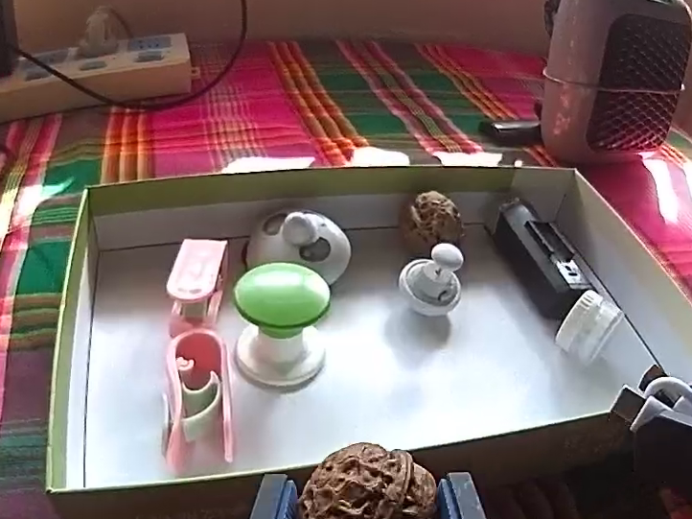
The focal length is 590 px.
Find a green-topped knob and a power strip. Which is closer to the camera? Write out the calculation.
Green-topped knob: at (281, 297), depth ≈ 19.5 cm
Power strip: at (143, 67), depth ≈ 35.5 cm
Depths: 19.5 < 35.5
Closer to the camera: green-topped knob
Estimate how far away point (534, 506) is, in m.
0.19
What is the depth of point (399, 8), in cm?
49.5
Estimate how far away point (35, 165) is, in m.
0.30
